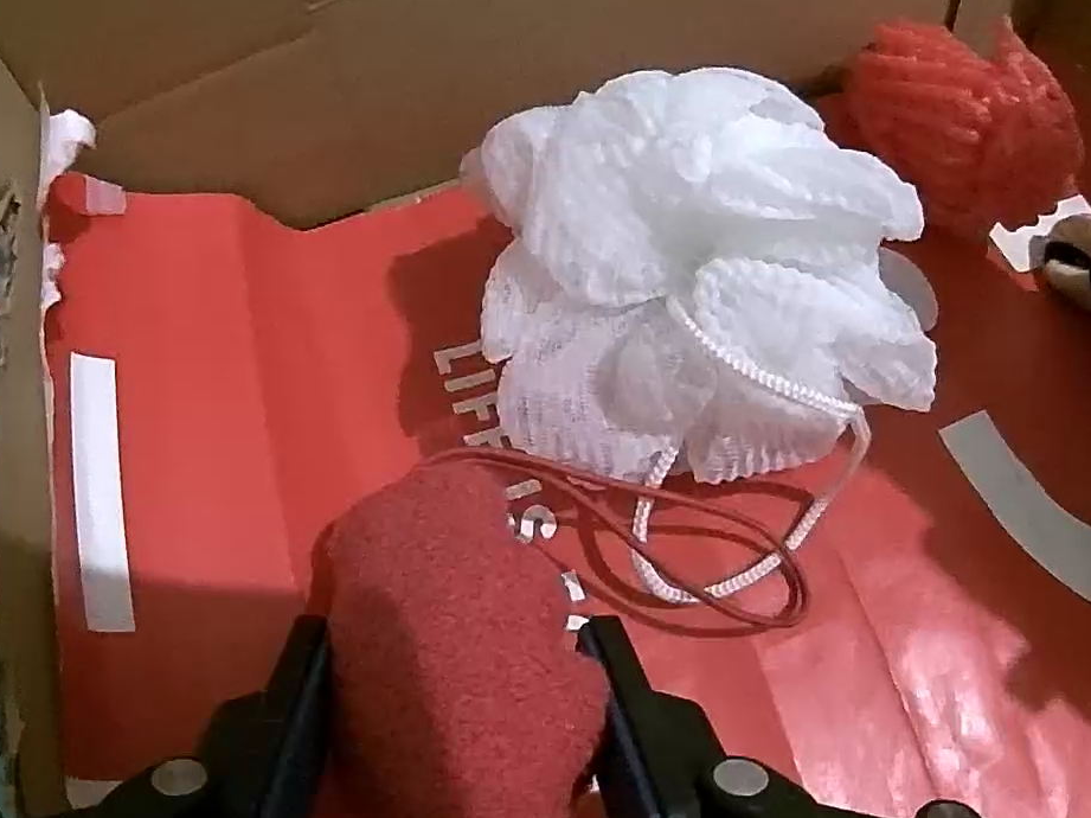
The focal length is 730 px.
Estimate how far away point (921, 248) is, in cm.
17.7
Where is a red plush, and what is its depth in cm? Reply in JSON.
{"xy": [467, 729], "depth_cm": 8.5}
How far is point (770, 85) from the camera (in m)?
0.116
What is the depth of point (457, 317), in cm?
18.3
